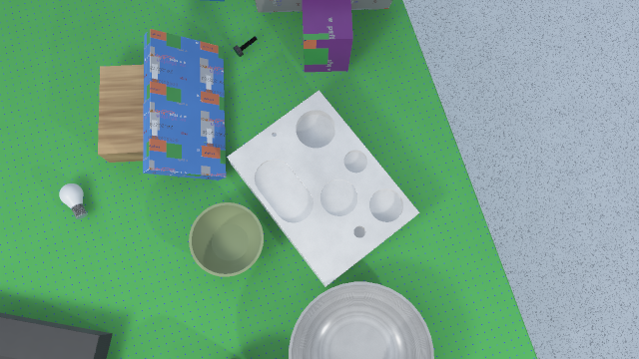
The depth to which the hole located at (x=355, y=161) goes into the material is 0.9 centimetres.
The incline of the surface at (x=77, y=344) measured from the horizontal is 0°.
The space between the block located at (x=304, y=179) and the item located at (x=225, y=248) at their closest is 1.5 centimetres.
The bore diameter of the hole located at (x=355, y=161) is 2.7 centimetres.
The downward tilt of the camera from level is 77°.
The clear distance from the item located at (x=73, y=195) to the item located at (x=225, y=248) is 12.8 centimetres.
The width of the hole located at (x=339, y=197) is 4.3 centimetres.
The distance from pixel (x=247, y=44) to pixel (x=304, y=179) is 19.5 centimetres.
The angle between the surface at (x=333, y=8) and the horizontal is 0°.
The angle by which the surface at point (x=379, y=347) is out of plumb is 90°.
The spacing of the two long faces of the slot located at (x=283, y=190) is 4.4 centimetres.
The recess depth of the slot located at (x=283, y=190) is 0.5 centimetres.
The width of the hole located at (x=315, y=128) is 4.6 centimetres.
